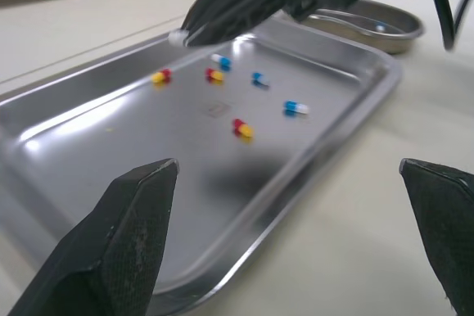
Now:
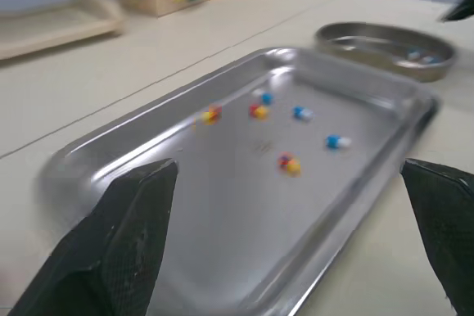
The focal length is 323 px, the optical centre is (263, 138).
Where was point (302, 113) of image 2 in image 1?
[261, 79]
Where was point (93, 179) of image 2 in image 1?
[20, 140]
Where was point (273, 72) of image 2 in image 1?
[232, 38]
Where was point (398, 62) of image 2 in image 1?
[363, 31]
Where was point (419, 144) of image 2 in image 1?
[379, 112]
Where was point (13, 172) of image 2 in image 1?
out of view
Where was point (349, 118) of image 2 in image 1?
[309, 85]
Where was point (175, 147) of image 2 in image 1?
[120, 109]
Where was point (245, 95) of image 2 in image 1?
[201, 60]
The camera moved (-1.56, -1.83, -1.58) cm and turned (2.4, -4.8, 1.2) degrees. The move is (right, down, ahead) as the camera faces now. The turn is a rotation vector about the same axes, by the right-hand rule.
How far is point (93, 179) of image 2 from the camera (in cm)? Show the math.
In image 1: (20, 140)
Lens distortion: small
Corrected for the turn = (20, 140) rotated by (-2.4, 4.8, -1.2) degrees = (60, 158)
Shift in x = 60 - 93 = -33 px
Pixels from centre = 60 - 263 = -203 px
Depth = (focal length · move right - pixels from centre · move ahead) / shift = (323 · (-1.56) - (-203) · (-1.58)) / (-33) = (-503.88 - 320.74) / (-33) = -824.62 / (-33) = 25.0 cm
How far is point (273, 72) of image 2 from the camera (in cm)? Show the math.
In image 1: (232, 38)
Lens distortion: small
Corrected for the turn = (232, 38) rotated by (-2.4, 4.8, -1.2) degrees = (257, 53)
Shift in y = 53 - 72 = -19 px
Pixels from centre = 53 - 138 = -85 px
Depth = (focal length · move down - pixels from centre · move ahead) / shift = (323 · (-1.83) - (-85) · (-1.58)) / (-19) = (-591.09 - 134.3) / (-19) = -725.39 / (-19) = 38.2 cm
